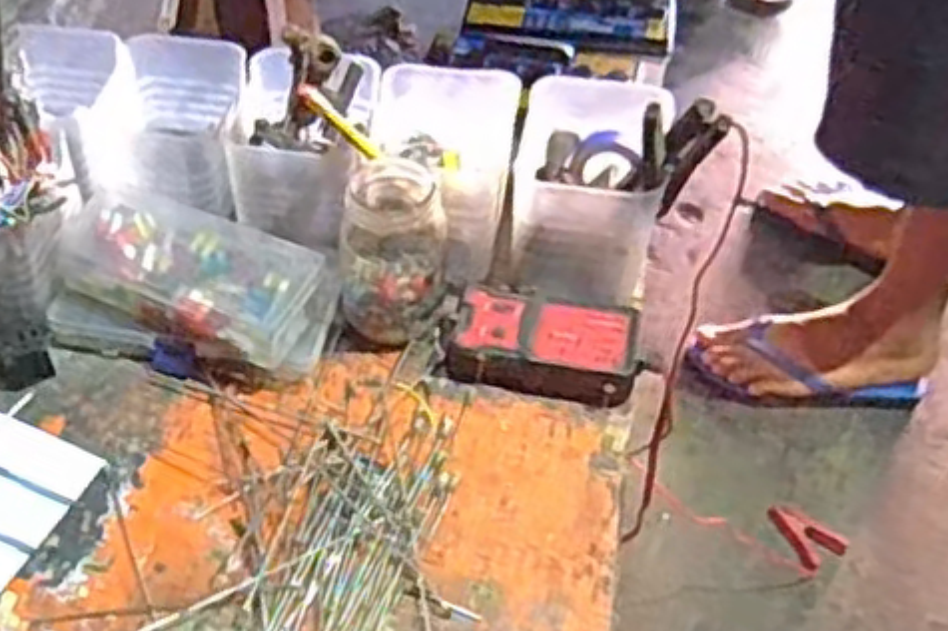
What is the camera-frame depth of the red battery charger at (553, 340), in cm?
66.2
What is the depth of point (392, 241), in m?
0.634
